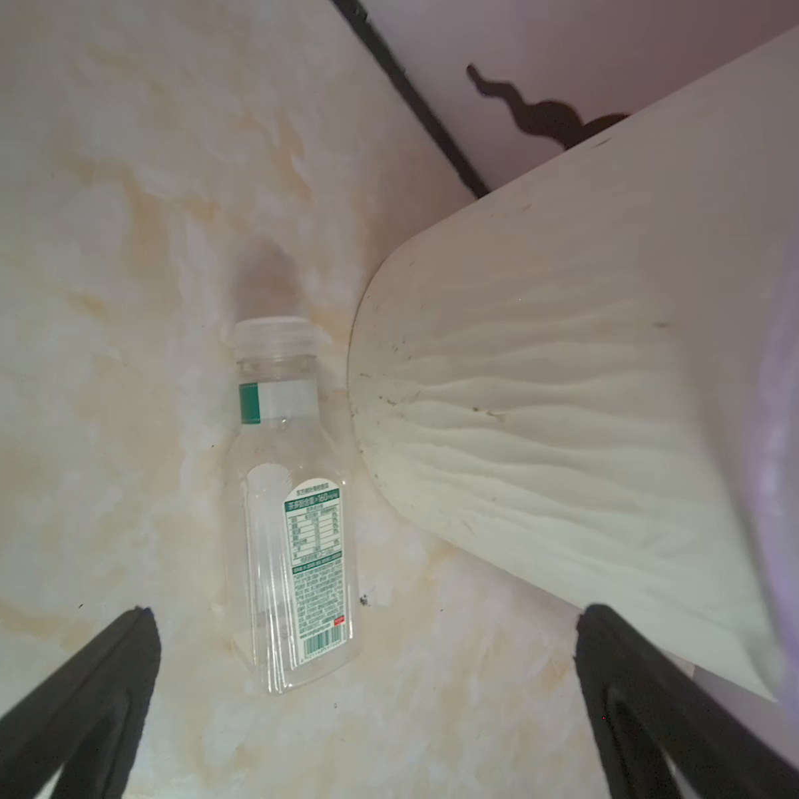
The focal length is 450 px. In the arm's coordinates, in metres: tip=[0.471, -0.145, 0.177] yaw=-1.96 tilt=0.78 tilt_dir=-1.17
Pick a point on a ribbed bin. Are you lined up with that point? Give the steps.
Ribbed bin: at (546, 428)
Where the gripper would land if it went straight down: (174, 503)
Offset right in the image ~ 0.093 m
Offset up in the image ~ 0.038 m
Image right, in the arm's axes = (cos(yaw), sin(yaw)) = (cos(-1.96), sin(-1.96)) = (-0.379, -0.925)
Image up, in the arm's axes = (-sin(yaw), cos(yaw)) = (0.925, -0.379)
Move = offset right * image right + offset up * image up = 0.093 * (-0.379, -0.925) + 0.038 * (0.925, -0.379) = (0.000, -0.100) m
Goal = tip + move = (0.471, -0.145) + (0.000, -0.100) = (0.471, -0.245) m
Length of the move = sqrt(0.000**2 + (-0.100)**2) = 0.100 m
Lined up (within 0.02 m)? 0.100 >= 0.02, so no
